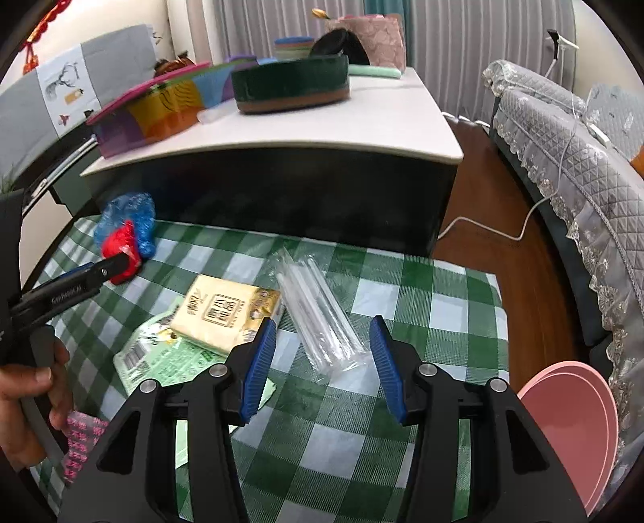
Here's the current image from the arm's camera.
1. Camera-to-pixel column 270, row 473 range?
Approximately 10.7 centimetres.
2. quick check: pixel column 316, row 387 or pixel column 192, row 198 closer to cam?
Pixel column 316, row 387 is closest.
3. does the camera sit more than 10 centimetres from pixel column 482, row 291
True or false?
true
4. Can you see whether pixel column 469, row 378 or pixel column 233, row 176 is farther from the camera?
Farther: pixel column 233, row 176
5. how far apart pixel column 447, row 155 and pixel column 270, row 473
About 23.1 centimetres.
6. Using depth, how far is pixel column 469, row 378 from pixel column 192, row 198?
Close to 30.0 centimetres.
